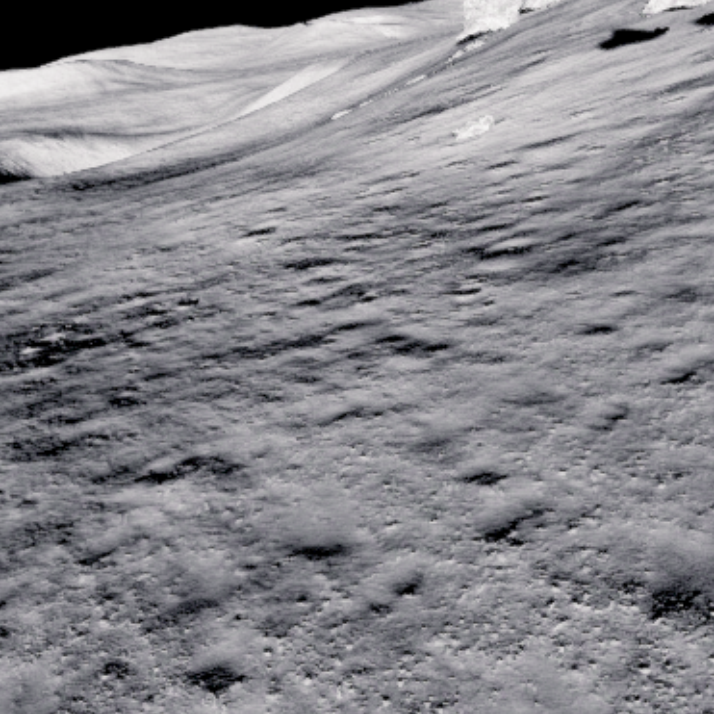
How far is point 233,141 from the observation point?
77343 millimetres

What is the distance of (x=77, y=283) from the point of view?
24702mm

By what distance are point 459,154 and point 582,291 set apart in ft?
48.1

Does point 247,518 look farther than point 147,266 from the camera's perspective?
No

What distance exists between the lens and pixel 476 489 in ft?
28.3

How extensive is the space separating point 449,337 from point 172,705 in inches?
317

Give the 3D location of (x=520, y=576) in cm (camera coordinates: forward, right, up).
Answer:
(722, 188, -247)

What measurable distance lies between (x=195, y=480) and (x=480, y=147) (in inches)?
789

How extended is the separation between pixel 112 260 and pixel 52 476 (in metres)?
17.1

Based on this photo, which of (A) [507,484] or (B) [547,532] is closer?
(B) [547,532]

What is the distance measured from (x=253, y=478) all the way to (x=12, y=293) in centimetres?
2032

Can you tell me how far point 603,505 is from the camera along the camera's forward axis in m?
7.77

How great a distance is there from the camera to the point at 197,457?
11219 millimetres

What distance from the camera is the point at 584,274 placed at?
43.9ft

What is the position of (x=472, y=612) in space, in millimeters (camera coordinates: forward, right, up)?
(6981, 1279, -2769)

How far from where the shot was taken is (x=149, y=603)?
27.5 feet

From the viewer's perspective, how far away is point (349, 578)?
7876mm

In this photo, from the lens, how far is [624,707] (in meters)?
5.71

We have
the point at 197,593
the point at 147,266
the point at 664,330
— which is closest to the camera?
the point at 197,593

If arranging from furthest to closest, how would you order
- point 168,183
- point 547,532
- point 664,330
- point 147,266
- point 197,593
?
point 168,183, point 147,266, point 664,330, point 197,593, point 547,532

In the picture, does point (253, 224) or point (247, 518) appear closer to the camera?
point (247, 518)

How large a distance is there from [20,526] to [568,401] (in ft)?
30.1

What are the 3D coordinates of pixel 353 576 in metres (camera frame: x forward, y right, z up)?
(7.89, -0.03, -2.67)
